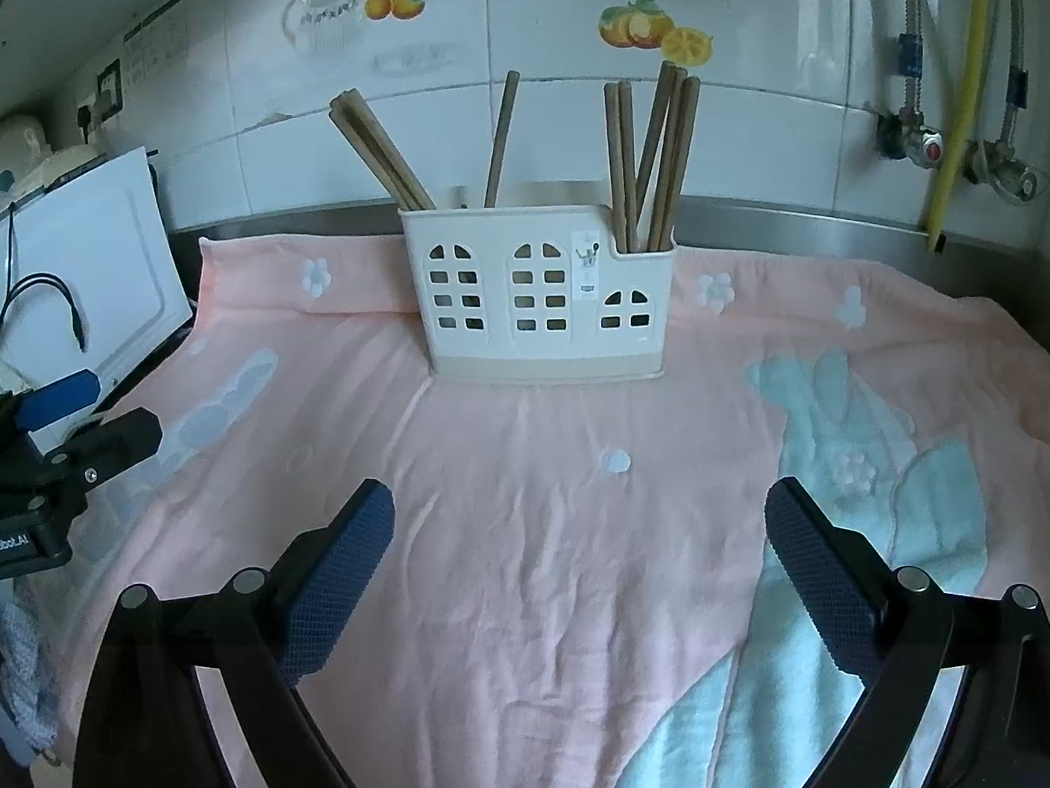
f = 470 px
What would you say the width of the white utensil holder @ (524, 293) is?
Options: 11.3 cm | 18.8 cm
18.8 cm
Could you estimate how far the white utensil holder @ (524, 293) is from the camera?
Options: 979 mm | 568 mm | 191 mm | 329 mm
329 mm
